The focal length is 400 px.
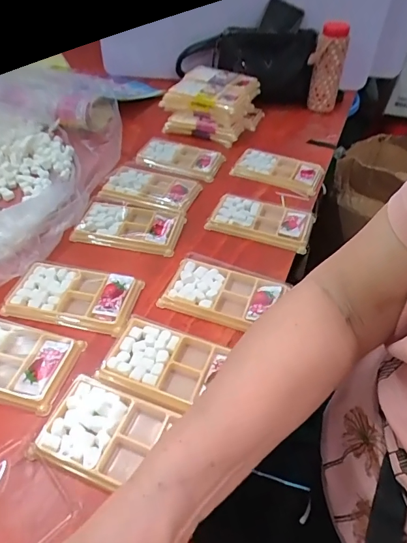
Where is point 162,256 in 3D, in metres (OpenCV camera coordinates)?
(-0.052, -0.018, 0.499)

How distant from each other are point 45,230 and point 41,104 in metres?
0.295

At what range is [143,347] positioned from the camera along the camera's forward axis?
1.280 feet

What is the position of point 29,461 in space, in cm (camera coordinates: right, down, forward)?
(-14.3, 15.6, 32.6)

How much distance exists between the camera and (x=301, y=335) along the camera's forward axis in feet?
0.942

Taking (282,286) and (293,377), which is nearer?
(293,377)

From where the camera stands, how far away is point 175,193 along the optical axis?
590mm

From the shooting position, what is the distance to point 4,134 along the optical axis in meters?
0.639

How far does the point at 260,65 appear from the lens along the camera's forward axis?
0.807 m

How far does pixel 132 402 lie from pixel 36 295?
0.173 m

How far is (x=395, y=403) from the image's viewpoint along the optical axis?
1.017 feet

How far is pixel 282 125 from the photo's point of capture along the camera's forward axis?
31.52 inches

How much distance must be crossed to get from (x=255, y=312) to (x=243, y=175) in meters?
0.300

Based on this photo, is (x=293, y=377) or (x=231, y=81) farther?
(x=231, y=81)

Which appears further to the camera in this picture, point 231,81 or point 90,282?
point 231,81

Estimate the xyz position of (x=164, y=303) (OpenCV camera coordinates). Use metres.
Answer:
(-0.043, 0.035, 0.441)

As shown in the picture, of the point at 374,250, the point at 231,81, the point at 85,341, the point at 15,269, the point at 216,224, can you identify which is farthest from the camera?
the point at 231,81

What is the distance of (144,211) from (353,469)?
1.302 feet

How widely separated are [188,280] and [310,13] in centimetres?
66.5

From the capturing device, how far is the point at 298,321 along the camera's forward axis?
295 millimetres

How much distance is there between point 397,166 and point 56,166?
76.0cm

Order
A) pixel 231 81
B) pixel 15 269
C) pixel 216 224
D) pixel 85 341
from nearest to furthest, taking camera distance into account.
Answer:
pixel 85 341, pixel 15 269, pixel 216 224, pixel 231 81

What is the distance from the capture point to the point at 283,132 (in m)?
0.787
